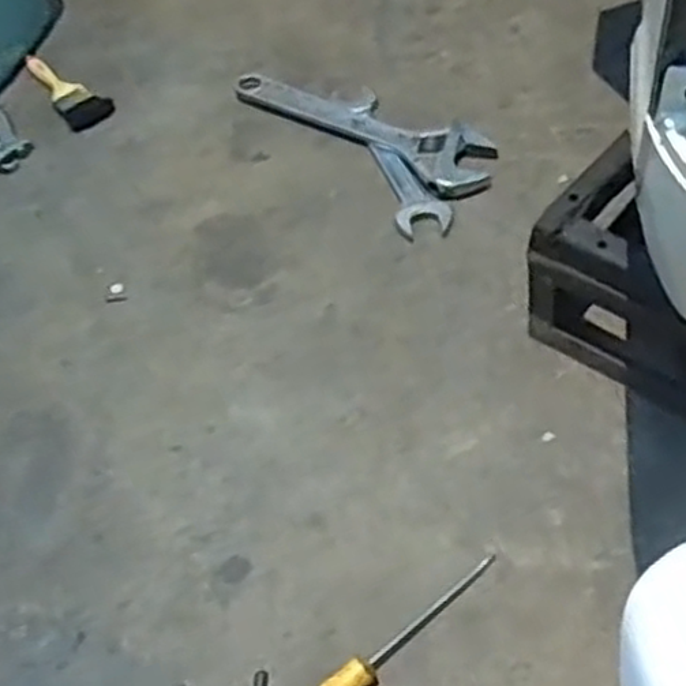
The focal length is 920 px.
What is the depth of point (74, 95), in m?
1.22
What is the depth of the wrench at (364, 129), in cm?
113.9
